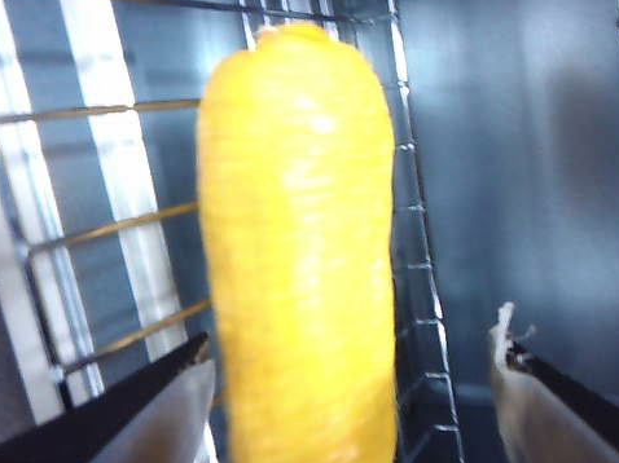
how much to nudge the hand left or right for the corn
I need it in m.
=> left: 0.012m
